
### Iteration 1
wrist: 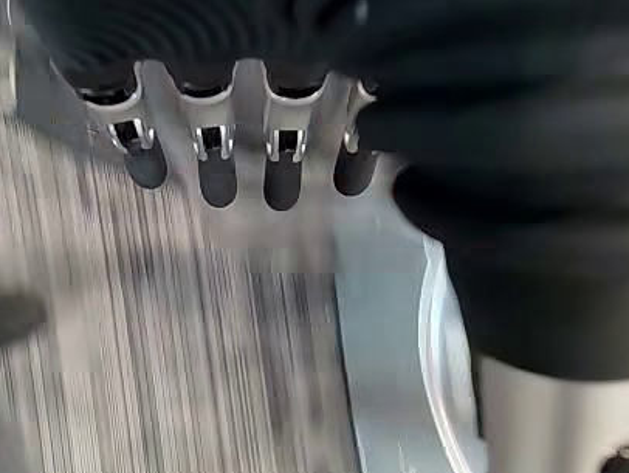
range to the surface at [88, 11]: 8 cm
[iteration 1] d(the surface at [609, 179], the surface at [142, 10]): 7 cm

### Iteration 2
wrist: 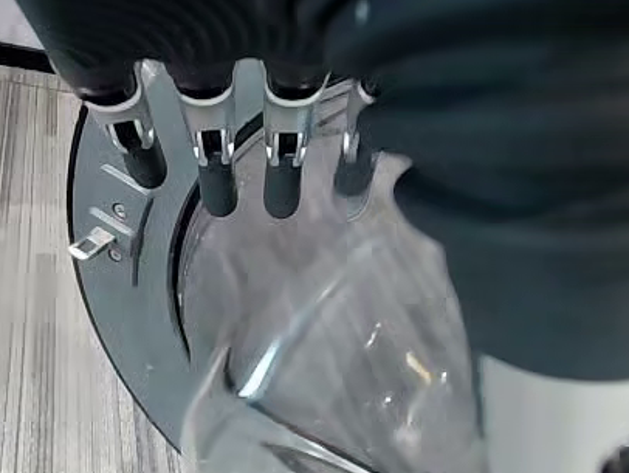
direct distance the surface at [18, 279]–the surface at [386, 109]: 80 cm
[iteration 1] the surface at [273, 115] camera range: 17 cm
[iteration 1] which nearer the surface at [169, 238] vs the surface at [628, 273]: The surface at [628, 273]
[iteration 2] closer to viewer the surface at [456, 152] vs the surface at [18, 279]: The surface at [456, 152]
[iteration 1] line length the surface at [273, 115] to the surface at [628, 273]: 12 cm
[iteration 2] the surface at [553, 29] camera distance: 5 cm
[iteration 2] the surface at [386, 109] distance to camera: 7 cm
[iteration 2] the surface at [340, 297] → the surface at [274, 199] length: 6 cm
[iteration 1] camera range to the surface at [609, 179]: 6 cm
